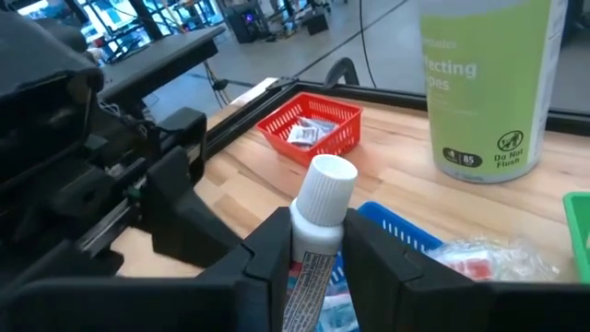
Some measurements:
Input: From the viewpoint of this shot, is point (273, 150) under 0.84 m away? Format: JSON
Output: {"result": true}
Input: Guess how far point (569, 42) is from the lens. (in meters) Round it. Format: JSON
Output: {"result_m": 1.9}
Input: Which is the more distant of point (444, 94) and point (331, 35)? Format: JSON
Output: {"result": "point (331, 35)"}
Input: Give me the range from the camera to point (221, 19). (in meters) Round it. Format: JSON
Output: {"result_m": 4.7}
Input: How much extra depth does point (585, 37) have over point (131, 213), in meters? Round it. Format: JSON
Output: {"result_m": 1.8}
